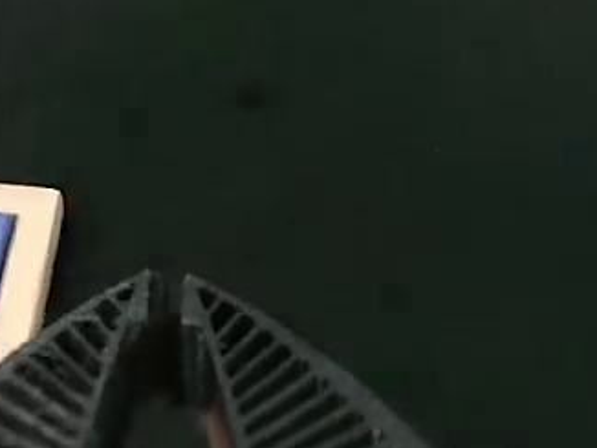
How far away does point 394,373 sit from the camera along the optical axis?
218mm

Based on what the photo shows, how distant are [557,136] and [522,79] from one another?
2.5cm

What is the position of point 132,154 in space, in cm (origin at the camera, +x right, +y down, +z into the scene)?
(-5.1, -2.1, 25.2)

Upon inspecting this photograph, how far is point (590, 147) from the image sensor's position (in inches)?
10.45

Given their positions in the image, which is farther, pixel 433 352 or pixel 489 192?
pixel 489 192

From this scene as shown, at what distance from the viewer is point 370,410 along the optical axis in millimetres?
98

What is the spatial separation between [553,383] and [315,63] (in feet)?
0.408

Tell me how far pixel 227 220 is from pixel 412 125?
2.71 inches

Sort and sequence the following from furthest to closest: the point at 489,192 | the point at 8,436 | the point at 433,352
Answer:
1. the point at 489,192
2. the point at 433,352
3. the point at 8,436

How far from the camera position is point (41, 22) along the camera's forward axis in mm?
282

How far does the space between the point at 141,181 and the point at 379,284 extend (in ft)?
0.249

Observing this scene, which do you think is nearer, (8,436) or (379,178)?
(8,436)

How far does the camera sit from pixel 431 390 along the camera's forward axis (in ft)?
0.711

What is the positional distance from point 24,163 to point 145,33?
6.6 cm

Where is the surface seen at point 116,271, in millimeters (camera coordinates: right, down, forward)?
(-50, 13, 229)

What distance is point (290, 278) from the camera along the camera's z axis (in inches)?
9.12

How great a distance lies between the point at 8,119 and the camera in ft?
0.843

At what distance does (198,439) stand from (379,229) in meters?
0.079

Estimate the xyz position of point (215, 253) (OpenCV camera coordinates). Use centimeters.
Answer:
(-2.3, 0.8, 23.4)

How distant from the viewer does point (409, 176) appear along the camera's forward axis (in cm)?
25.4

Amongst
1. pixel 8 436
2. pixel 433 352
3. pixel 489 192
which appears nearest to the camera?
pixel 8 436

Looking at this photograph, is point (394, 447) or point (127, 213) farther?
point (127, 213)

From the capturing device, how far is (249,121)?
0.262 metres
